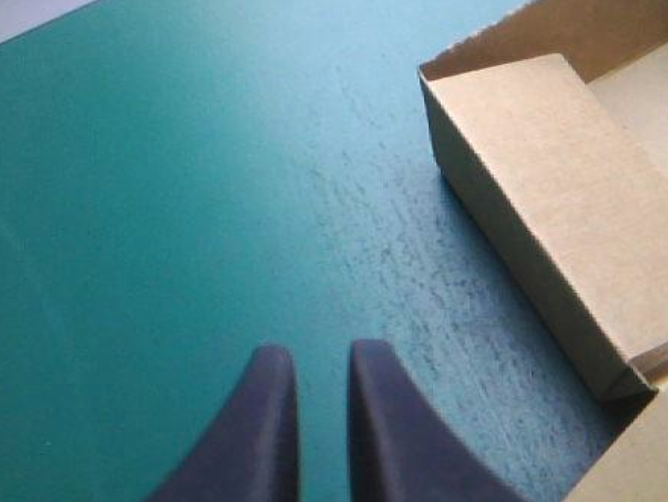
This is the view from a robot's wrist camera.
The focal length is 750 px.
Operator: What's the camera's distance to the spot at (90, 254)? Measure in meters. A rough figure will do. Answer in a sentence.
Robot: Relative to the camera, the spot at (90, 254) sits at a depth of 0.54 m.
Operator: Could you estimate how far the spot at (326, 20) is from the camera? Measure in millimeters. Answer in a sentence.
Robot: The depth of the spot at (326, 20) is 569 mm.
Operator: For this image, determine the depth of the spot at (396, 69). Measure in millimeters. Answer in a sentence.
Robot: Seen from the camera, the spot at (396, 69) lies at a depth of 541 mm.
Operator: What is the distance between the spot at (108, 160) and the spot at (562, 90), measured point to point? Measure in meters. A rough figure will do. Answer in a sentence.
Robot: The Euclidean distance from the spot at (108, 160) to the spot at (562, 90) measures 0.33 m.
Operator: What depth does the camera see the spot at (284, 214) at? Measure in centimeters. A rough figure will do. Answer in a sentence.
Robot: In this image, the depth of the spot at (284, 214) is roughly 52 cm.
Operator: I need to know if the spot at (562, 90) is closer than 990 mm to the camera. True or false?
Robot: true
